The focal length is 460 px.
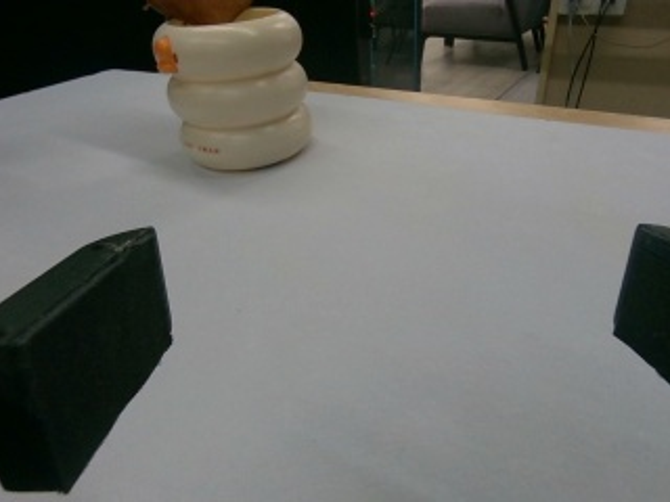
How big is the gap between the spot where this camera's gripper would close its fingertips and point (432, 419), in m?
0.073

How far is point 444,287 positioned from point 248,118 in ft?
0.613

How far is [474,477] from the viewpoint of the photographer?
0.462 ft

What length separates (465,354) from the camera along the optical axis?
0.182 metres

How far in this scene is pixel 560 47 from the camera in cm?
135.9

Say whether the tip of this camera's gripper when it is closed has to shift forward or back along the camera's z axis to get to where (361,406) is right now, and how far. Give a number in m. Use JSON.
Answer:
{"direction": "forward", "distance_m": 0.055}

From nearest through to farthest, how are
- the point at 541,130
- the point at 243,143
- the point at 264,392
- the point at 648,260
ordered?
the point at 648,260 → the point at 264,392 → the point at 243,143 → the point at 541,130

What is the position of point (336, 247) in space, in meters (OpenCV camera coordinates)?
(0.001, -0.002, 0.252)

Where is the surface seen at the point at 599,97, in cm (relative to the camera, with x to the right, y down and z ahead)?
(81.9, -47.6, 135.7)

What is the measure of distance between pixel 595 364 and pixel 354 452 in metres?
0.100

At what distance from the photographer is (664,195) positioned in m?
0.267

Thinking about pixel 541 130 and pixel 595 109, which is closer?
pixel 541 130

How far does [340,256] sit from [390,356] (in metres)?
0.076

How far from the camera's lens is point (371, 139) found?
1.252 feet

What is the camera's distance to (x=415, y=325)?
0.198 metres

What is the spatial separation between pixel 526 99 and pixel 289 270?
2.822 m

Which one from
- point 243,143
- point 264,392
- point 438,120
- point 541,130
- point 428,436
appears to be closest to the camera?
point 428,436

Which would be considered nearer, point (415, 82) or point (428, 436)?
point (428, 436)

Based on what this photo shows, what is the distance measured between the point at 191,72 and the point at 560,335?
267 mm

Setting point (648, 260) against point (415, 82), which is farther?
point (415, 82)

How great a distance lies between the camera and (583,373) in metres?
0.168

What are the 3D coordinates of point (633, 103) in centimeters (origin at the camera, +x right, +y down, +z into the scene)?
(89.5, -44.3, 130.9)

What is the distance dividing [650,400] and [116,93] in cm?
60.6

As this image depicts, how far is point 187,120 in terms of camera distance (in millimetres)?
331

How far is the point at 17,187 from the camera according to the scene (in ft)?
1.165

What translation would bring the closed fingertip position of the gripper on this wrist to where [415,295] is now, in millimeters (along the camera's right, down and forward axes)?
(24, 13, 102)

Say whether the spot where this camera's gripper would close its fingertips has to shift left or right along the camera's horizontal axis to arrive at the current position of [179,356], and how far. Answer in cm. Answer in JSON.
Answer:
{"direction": "left", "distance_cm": 8.1}
